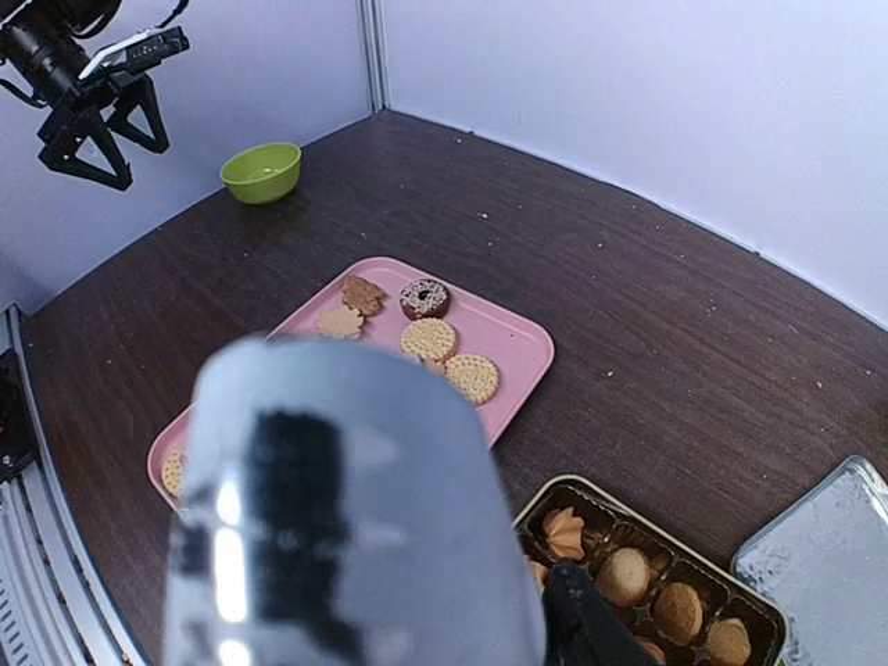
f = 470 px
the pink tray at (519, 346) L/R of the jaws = right
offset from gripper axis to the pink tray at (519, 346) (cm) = 5.6 right / 8.6 down
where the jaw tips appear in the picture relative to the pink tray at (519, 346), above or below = below
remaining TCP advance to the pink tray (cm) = 29.9
